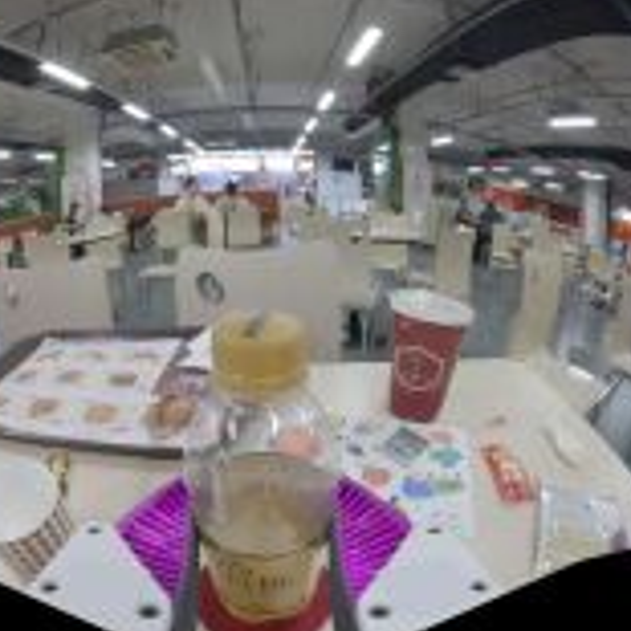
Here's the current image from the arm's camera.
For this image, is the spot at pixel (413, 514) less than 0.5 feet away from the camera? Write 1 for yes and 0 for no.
0

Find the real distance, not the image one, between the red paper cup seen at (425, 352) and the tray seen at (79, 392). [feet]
A straight line from the red paper cup seen at (425, 352) to the tray seen at (79, 392) would be 1.3 feet long.

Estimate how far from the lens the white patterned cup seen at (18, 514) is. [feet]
Relative to the camera, the white patterned cup seen at (18, 514) sits at a depth of 0.5 feet.

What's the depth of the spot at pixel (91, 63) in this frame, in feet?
Relative to the camera, the spot at pixel (91, 63) sits at a depth of 10.6 feet.

